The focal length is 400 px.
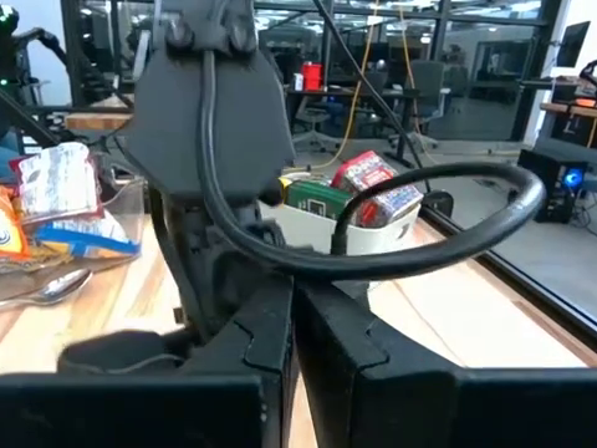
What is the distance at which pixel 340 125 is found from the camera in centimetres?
484.0

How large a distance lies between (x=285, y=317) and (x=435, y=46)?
5.464m

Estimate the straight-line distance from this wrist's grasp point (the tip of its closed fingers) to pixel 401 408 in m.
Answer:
0.061

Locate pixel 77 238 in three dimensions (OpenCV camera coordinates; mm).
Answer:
(-252, 16, 440)

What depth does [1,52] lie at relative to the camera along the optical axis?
4.892 feet

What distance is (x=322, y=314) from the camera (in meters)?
0.082

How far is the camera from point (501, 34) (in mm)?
4905

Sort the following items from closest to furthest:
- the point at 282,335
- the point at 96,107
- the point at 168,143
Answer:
the point at 282,335 < the point at 168,143 < the point at 96,107

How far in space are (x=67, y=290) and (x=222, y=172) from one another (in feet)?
1.123

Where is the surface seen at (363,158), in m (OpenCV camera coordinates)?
(0.073, -0.075, 0.472)

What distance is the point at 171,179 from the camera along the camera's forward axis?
0.494ft

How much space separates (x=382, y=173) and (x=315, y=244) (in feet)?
0.362

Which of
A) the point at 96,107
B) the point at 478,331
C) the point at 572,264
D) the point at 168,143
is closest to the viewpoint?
the point at 168,143

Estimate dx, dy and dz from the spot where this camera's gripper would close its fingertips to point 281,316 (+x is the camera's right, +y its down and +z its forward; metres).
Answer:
(-0.004, -0.001, -0.033)

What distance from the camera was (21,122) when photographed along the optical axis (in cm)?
56.3

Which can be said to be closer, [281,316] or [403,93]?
[281,316]

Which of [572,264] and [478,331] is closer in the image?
[478,331]

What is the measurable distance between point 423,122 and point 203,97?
5.102m

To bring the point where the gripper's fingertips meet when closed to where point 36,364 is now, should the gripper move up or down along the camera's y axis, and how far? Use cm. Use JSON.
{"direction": "down", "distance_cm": 9.9}

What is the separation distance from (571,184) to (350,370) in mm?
3647

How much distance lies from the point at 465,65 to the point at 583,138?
2.128 meters

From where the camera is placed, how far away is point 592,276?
8.187ft

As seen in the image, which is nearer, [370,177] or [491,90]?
[370,177]

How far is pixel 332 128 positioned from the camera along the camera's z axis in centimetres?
486.0

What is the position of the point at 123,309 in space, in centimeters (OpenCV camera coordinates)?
(-17.8, 8.7, 39.7)

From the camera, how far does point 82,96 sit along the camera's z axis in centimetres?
178.5

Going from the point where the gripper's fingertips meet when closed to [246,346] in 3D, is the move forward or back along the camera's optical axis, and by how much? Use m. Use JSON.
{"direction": "back", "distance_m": 0.044}
